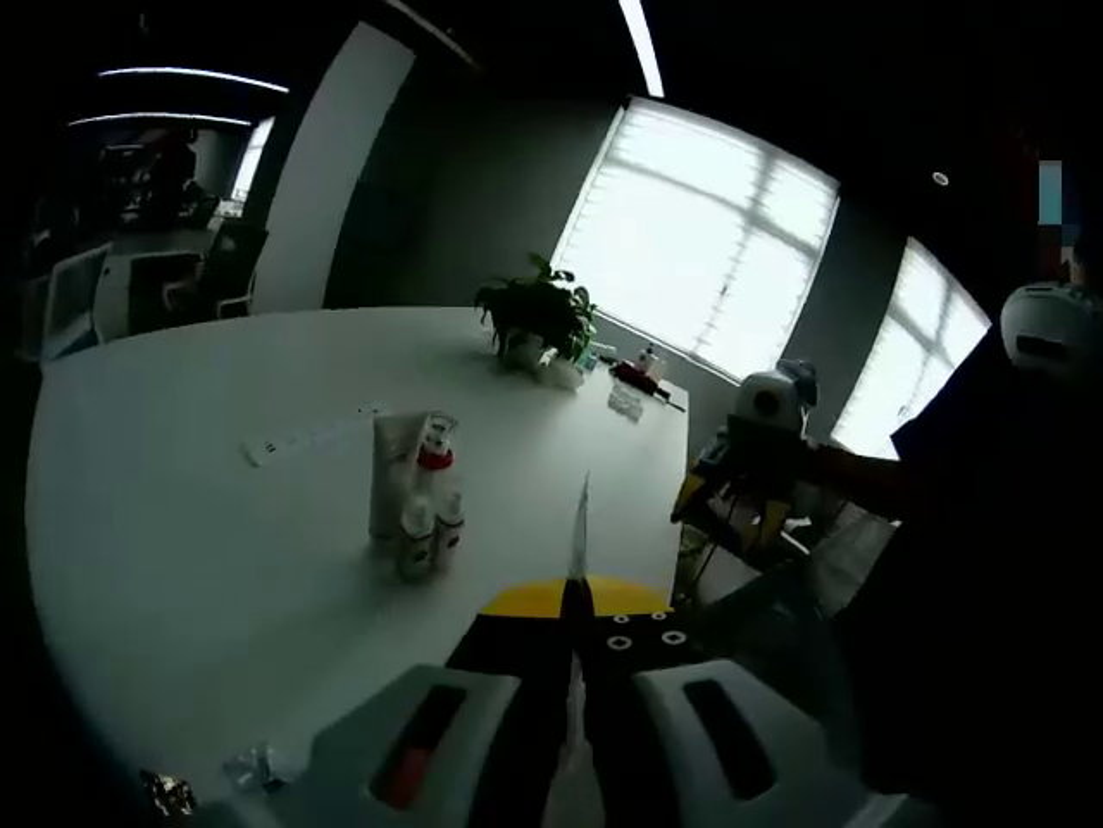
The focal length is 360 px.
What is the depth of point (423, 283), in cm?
283.5
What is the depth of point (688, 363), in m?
2.391
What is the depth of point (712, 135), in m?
1.903
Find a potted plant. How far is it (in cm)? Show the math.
Position in the image: (538, 314)
Endpoints: (511, 279), (569, 361)
Size in pixels = √((569 − 511)² + (361 − 279)²) = 100 px
Physical size ≈ 32.1 cm
Distance from the camera = focal length × physical size ÷ size in pixels = 360 × 32.1 ÷ 100 = 115.6 cm
